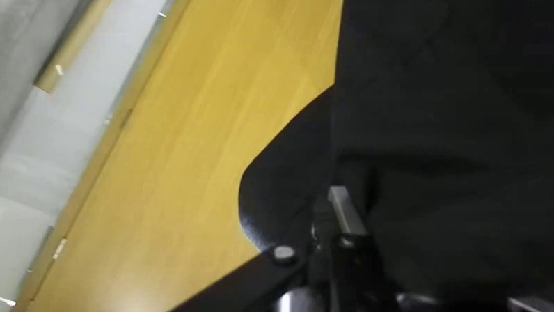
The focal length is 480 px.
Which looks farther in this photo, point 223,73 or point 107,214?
point 223,73

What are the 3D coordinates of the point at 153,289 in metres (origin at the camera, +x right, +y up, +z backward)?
(-0.579, -0.625, -2.205)

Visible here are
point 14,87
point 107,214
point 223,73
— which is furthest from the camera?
point 223,73

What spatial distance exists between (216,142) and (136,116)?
0.409 metres

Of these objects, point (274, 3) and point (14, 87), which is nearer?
point (14, 87)

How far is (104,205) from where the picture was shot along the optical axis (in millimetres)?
2175

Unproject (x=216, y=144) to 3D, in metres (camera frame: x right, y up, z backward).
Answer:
(-0.306, 0.057, -2.372)

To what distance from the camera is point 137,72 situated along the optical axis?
2.294m

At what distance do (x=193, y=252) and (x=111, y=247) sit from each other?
381 millimetres

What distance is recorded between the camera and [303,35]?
258.1 centimetres

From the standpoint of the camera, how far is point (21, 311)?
202.3 centimetres

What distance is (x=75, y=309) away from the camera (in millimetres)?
2088

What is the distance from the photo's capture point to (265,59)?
98.36 inches

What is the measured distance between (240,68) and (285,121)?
35.8 cm

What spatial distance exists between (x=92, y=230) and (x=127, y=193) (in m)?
0.228

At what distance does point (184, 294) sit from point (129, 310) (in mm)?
259

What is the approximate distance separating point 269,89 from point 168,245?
3.087 ft

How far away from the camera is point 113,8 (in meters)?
2.343

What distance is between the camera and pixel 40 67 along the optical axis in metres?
2.140

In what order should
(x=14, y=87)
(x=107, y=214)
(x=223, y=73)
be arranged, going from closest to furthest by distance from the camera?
1. (x=14, y=87)
2. (x=107, y=214)
3. (x=223, y=73)

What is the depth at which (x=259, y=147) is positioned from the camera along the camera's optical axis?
8.030 ft

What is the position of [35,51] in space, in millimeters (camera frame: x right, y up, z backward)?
(-1018, 438, -1971)
